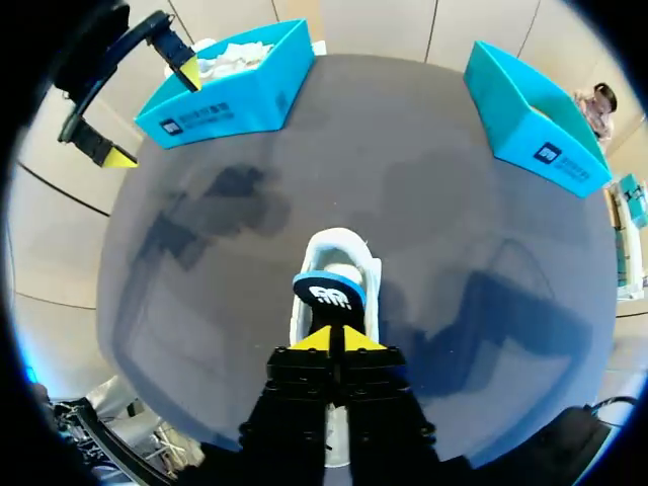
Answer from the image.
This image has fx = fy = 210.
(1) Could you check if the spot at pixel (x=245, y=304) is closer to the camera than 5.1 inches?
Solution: no
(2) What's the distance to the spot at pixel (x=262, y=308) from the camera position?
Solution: Roughly 10.7 inches.
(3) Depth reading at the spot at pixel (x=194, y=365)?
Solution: Somewhere near 10.1 inches.
